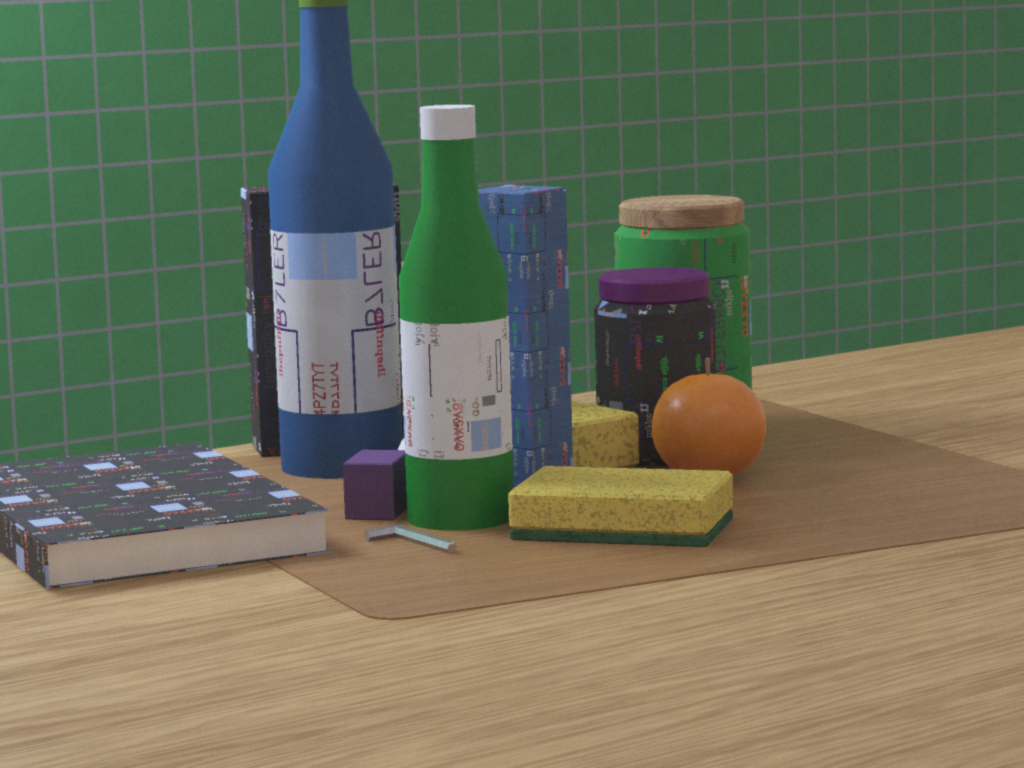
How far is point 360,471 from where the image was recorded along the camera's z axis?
1488mm

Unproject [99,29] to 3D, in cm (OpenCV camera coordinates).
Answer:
(-31.7, -27.3, 203.6)

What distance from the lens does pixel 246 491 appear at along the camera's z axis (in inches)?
57.65

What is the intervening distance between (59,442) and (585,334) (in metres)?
0.515

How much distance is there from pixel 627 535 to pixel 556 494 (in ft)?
0.145

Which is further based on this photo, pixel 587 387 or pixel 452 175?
pixel 587 387

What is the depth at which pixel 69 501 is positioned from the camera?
57.15 inches

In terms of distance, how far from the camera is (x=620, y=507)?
1410 mm

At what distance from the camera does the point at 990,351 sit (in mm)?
2029

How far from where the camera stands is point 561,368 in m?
1.525

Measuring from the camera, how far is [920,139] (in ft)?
8.391

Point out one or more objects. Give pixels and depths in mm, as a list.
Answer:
- hex key (410, 537): 1432 mm
- bottle (454, 341): 1442 mm

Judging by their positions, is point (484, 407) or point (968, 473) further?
point (968, 473)

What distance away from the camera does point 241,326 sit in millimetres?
2141

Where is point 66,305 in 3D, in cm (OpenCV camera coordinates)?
(-34.5, -6.1, 204.7)

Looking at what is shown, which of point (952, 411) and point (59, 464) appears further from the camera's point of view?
point (952, 411)

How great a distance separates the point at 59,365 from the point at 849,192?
83.1cm

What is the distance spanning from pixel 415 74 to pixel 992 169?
2.271 feet
